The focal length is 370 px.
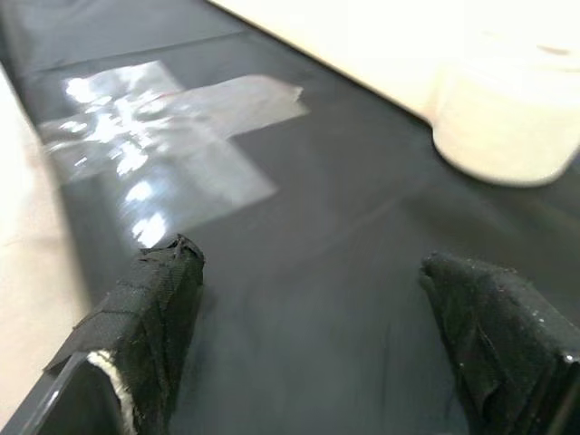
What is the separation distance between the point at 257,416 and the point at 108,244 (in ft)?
0.264

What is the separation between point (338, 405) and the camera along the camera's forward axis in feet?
0.280

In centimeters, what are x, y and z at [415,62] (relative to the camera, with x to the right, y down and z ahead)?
(6.0, -7.9, 18.0)

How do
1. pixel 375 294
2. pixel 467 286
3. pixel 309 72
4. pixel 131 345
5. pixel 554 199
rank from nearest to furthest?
pixel 131 345, pixel 467 286, pixel 375 294, pixel 554 199, pixel 309 72

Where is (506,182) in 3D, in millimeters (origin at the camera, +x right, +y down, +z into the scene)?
(93, -18, 161)

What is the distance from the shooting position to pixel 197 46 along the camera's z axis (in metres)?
0.269

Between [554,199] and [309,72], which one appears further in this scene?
[309,72]

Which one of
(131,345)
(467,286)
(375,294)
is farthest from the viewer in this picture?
(375,294)

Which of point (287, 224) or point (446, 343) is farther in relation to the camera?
point (287, 224)

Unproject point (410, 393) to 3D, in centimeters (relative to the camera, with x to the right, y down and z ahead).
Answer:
(2.8, 4.1, 8.7)

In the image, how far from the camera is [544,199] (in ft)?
0.516

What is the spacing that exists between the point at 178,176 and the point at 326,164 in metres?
0.065

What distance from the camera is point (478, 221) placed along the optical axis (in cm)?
14.7

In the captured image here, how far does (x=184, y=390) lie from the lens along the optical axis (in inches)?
3.42

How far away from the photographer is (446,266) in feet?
0.306

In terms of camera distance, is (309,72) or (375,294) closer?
(375,294)

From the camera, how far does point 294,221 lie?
0.462 feet

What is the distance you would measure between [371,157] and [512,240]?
7.0cm

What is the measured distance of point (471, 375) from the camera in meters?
0.076

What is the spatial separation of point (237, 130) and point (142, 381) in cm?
14.3

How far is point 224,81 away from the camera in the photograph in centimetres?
22.9

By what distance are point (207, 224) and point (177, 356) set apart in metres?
0.064
